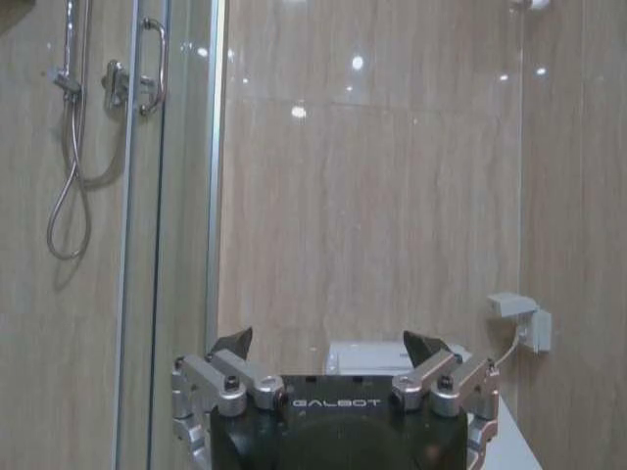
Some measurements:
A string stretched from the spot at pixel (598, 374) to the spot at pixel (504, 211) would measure 457 mm.
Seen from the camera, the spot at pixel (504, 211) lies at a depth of 1107 mm.
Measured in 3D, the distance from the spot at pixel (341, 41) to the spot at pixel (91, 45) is 852 mm.
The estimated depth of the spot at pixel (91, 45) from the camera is 1077 mm.
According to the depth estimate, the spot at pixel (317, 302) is 1050 mm from the camera.
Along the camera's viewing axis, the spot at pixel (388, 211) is 1098 mm out.
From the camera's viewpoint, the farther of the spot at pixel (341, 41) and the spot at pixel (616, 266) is the spot at pixel (341, 41).
